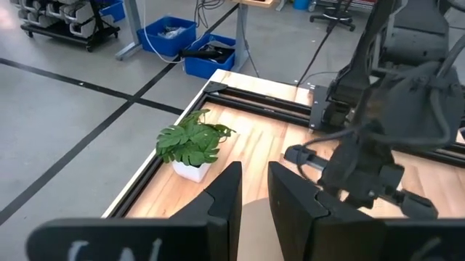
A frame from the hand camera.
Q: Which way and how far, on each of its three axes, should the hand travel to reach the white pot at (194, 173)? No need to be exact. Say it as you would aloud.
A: Left: ninety-two millimetres; down: one hundred eighty-four millimetres; forward: three hundred twenty millimetres.
